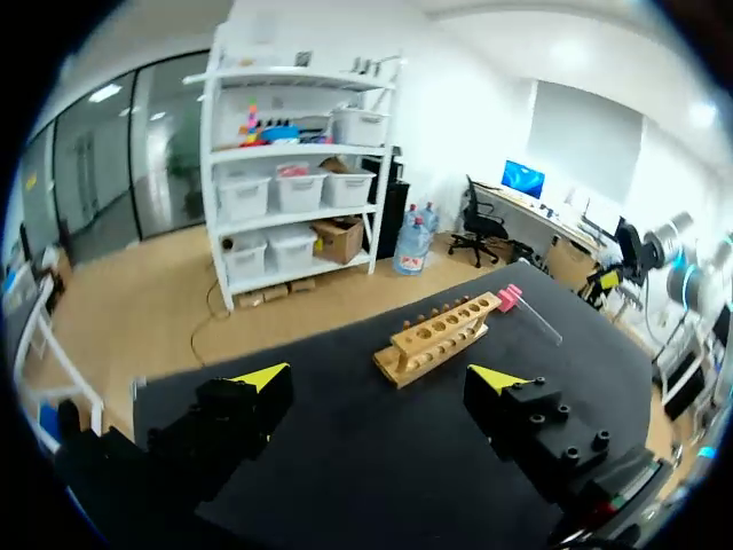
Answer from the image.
Question: what is distance between the rack located at [446, 335] and the tube located at [537, 320]
Use cm.
Answer: 36 centimeters.

Question: Depth-wise, the spot at [552, 141] or the rack located at [446, 335]: which comes first?
Answer: The rack located at [446, 335].

Question: Is it the tube located at [537, 320] or the spot at [273, 258] that's farther from the camera?
Answer: The spot at [273, 258].

Question: Need depth of the spot at [192, 212] from the camera. Use cm.
Answer: 231 centimeters.

